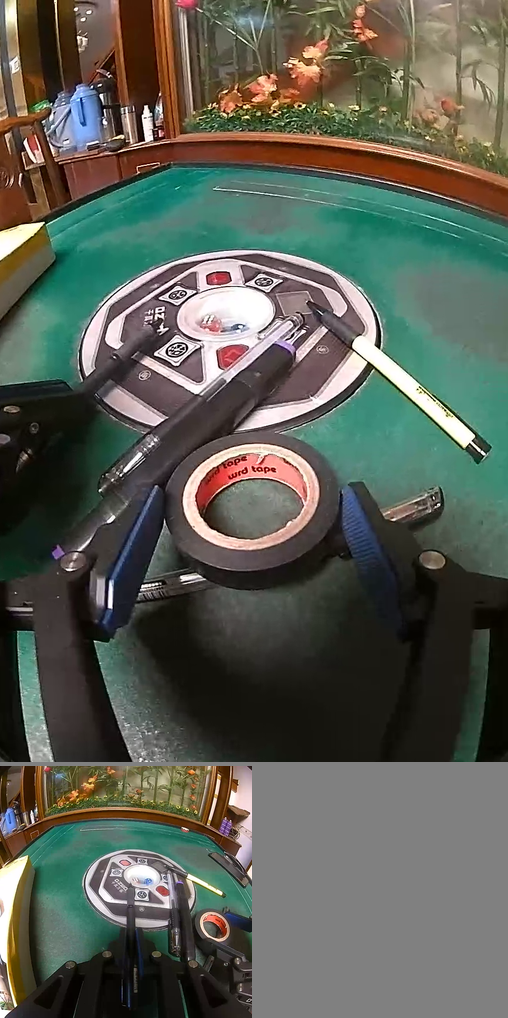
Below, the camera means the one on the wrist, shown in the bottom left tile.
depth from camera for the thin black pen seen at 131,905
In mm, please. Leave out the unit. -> 153
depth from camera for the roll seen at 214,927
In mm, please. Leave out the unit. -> 136
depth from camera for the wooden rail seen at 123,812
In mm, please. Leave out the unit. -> 951
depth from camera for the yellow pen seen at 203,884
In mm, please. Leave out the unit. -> 191
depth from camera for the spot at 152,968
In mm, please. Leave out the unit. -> 65
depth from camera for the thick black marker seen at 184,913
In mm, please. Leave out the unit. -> 136
